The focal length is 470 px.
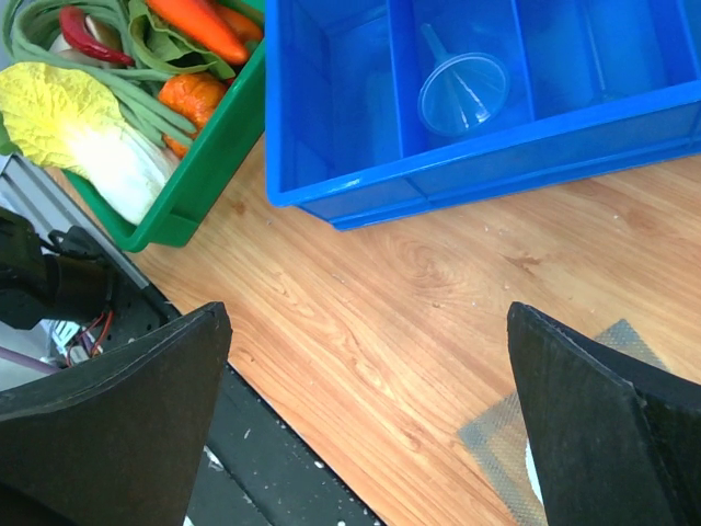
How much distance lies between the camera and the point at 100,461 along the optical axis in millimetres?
81

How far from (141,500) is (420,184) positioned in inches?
9.69

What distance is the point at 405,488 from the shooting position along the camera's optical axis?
32.2 centimetres

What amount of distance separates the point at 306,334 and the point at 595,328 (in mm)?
213

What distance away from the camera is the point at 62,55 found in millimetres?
516

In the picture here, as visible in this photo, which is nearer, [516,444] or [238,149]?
[516,444]

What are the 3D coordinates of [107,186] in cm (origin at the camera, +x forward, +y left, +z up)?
(42.4, 21.6, 6.8)

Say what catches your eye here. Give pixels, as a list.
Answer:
- clear funnel (463, 93)

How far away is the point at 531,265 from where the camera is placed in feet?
1.021

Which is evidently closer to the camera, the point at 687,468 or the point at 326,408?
the point at 687,468

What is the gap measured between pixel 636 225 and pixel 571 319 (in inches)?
2.81

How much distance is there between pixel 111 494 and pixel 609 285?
28.9 cm

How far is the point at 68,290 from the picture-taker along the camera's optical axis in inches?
17.31

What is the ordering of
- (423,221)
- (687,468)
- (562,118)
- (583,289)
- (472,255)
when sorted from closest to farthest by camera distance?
1. (687,468)
2. (562,118)
3. (583,289)
4. (472,255)
5. (423,221)

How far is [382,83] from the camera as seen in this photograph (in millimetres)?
392

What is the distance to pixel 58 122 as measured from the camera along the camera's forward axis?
0.437m

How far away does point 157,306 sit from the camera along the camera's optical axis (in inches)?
18.41

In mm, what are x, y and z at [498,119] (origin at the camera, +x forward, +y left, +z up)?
(336, -108, 104)
